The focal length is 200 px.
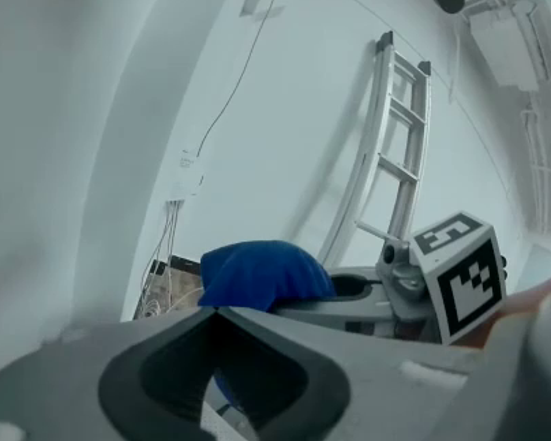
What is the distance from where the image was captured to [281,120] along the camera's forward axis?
1.06m

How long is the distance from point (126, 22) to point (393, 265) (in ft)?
1.42

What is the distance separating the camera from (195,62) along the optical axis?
255 millimetres

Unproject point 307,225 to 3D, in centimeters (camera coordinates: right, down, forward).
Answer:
(19.8, 3.4, 130.8)

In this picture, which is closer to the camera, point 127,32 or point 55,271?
point 127,32

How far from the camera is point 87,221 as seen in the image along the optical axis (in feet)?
0.86

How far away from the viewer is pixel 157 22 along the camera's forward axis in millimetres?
209

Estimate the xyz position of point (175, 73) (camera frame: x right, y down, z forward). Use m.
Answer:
(-0.145, -0.235, 0.249)

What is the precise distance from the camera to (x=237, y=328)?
9.3cm

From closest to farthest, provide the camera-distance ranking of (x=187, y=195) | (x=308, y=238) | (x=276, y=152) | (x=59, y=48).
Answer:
(x=59, y=48)
(x=187, y=195)
(x=276, y=152)
(x=308, y=238)

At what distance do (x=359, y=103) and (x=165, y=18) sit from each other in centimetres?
127.1

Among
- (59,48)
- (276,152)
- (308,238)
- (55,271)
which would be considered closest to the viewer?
(59,48)

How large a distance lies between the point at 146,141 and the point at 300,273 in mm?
292

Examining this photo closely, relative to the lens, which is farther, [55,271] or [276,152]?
[276,152]

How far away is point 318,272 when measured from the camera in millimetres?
187

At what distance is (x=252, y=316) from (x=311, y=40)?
140.5cm

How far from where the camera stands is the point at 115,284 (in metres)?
0.31

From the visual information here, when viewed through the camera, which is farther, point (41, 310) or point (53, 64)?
point (41, 310)

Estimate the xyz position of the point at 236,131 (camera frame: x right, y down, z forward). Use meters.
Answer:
(-0.184, -0.457, 0.986)

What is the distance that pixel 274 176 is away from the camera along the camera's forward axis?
1.14m

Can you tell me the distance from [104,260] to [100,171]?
0.554 feet

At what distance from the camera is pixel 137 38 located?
0.675ft

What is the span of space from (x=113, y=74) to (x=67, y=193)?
195mm
